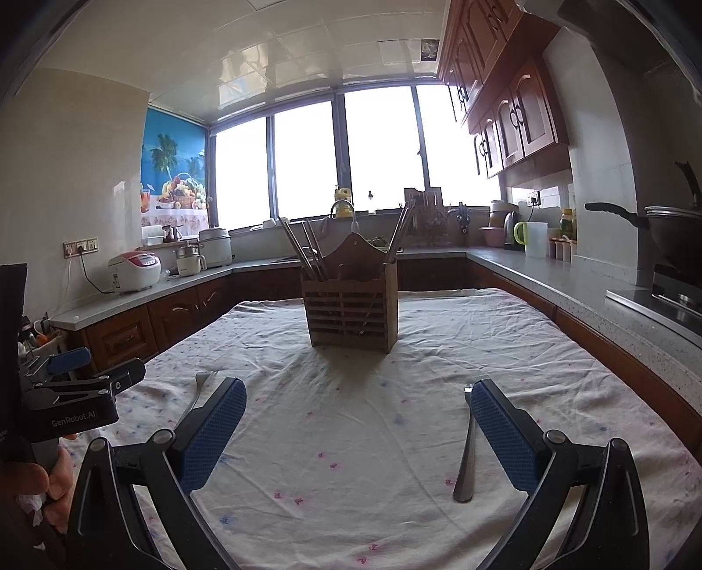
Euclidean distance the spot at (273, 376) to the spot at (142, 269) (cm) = 123
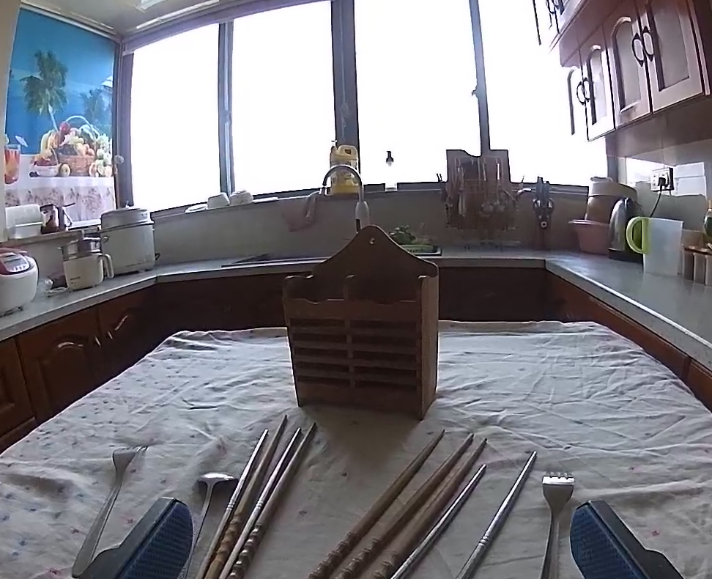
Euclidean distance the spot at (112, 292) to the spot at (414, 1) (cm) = 198
